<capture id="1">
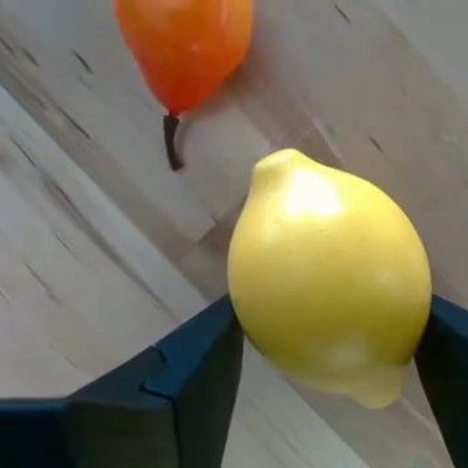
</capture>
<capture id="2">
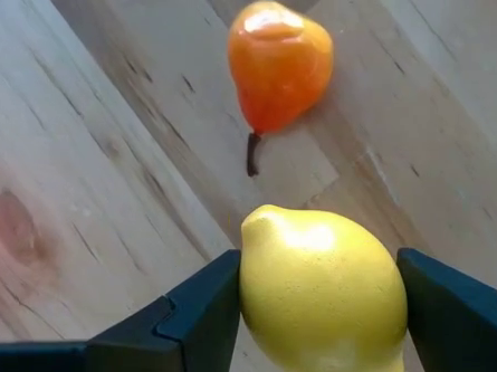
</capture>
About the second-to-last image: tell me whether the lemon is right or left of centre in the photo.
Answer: Right.
